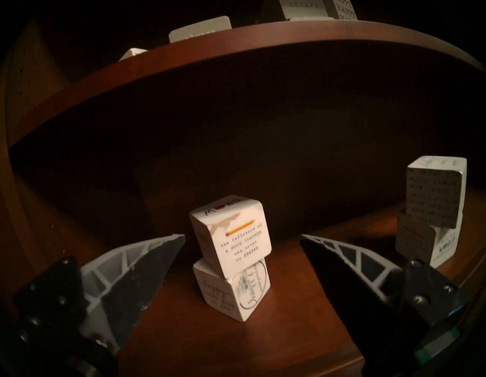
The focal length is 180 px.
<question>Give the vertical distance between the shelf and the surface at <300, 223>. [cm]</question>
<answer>0.0</answer>
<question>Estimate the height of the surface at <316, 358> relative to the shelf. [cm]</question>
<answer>0.0</answer>
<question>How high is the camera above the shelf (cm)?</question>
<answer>22.7</answer>
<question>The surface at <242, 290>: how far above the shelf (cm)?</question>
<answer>4.8</answer>
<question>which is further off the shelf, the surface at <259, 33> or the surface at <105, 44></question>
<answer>surface at <105, 44></answer>
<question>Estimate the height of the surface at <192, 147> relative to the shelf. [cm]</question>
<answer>24.2</answer>
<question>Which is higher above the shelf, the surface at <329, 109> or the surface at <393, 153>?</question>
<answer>surface at <329, 109></answer>
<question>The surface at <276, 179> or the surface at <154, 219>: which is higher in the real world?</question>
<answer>surface at <276, 179></answer>
